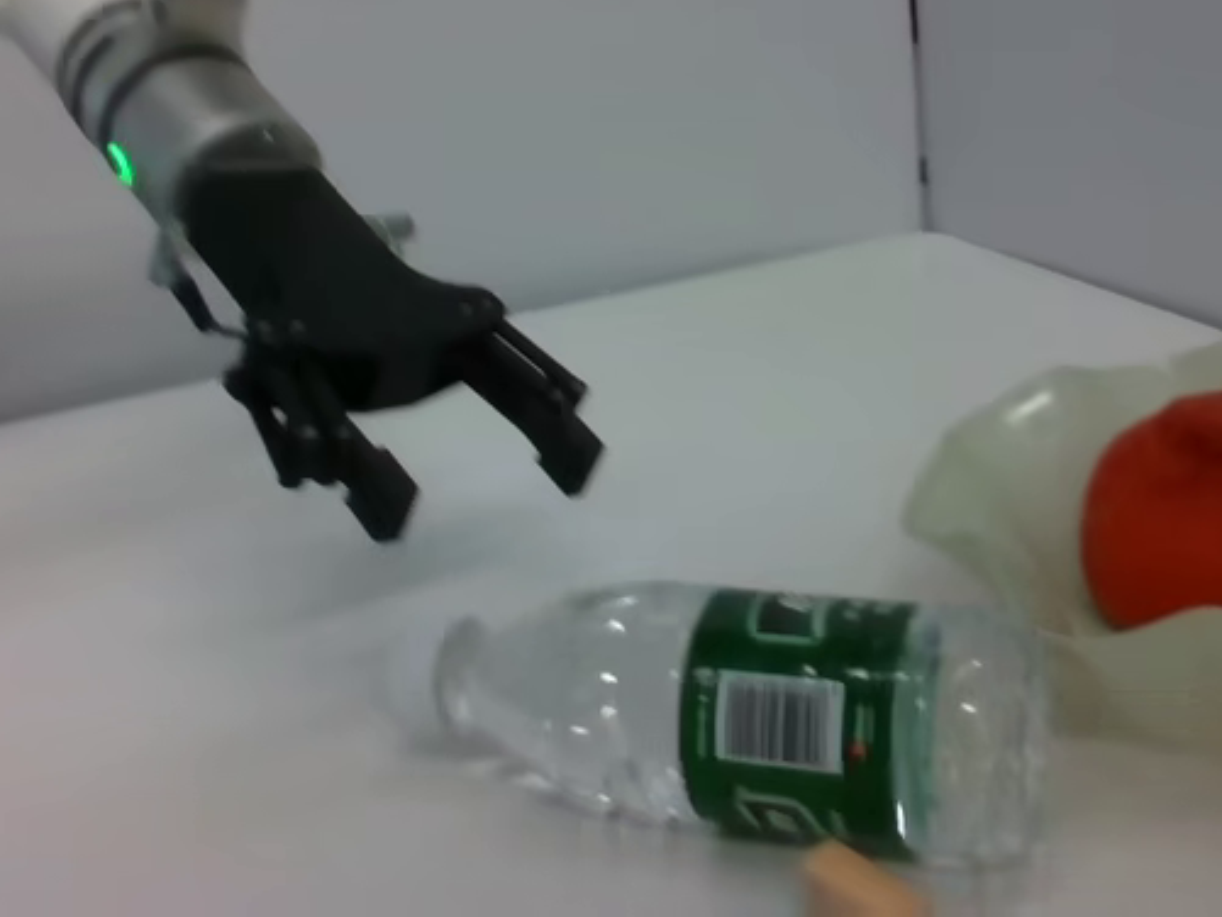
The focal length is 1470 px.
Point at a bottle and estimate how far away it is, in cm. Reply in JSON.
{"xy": [764, 715], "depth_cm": 35.5}
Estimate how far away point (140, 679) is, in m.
0.507
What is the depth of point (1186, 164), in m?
0.708
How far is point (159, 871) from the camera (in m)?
0.402
